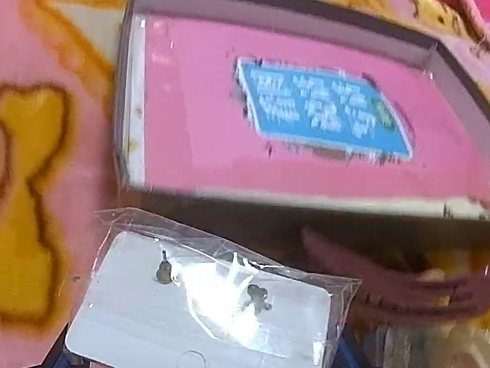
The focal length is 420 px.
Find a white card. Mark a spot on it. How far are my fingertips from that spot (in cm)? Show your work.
Where the fingertips would meet: pixel (203, 338), depth ≈ 13.1 cm
White card: pixel (236, 334), depth ≈ 9.8 cm
Forward = object depth - fingertip depth = 9.8 - 13.1 = -3.3 cm
Right of the fingertips ≈ 0.8 cm
Down from the fingertips ≈ -1.0 cm
Distance = sqrt(forward^2 + right^2 + down^2) = sqrt((-3.3)^2 + 0.8^2 + (-1.0)^2) = 3.5 cm
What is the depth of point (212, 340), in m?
0.096
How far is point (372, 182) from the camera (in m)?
0.253
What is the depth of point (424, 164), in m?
0.278
